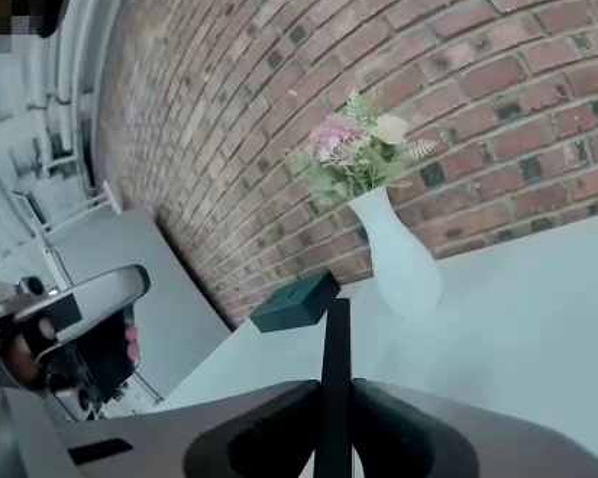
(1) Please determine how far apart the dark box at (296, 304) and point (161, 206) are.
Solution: Approximately 42.6 in.
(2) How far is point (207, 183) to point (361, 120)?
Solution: Approximately 28.0 in.
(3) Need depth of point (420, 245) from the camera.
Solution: Approximately 11.5 in.
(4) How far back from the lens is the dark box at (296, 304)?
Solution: Approximately 19.4 in.
